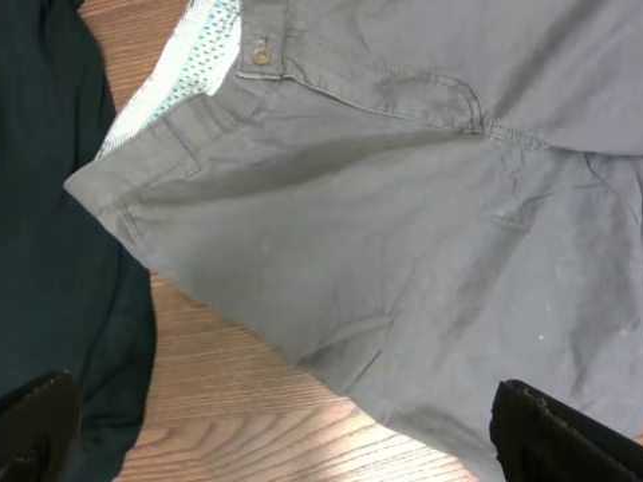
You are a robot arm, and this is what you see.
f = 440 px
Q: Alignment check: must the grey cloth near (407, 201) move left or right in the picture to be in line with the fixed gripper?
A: left
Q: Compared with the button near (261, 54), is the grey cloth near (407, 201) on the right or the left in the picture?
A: right
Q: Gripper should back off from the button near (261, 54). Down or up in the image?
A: down
